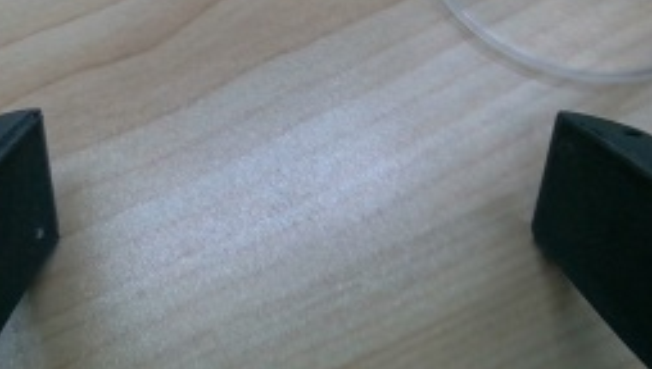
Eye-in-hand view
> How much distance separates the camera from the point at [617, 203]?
8.1 cm
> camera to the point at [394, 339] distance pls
9.9 cm
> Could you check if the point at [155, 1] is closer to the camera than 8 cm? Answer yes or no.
No
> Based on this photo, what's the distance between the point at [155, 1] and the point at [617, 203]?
9.5 cm
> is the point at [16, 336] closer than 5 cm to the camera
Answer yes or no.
No
